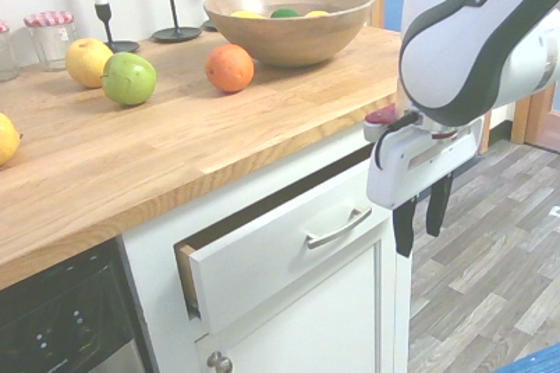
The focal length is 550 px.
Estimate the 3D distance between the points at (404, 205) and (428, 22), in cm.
24.7
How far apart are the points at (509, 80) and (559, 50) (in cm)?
8.5
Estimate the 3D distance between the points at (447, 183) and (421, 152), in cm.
10.4
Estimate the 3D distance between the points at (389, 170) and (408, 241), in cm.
13.4
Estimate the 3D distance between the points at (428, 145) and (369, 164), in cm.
7.3
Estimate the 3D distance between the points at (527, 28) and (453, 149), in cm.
26.7
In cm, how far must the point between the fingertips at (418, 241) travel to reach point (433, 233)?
2.6
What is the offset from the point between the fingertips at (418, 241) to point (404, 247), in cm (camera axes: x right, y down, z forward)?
-2.1, 0.4, -2.9
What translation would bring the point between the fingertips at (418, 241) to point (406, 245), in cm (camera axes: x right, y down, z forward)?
-1.9, 0.1, -3.2
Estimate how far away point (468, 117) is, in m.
0.457
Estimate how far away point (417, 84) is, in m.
0.462
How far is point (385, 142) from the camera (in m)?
0.563
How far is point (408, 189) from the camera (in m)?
0.604
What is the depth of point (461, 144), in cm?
66.9
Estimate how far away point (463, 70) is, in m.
0.431
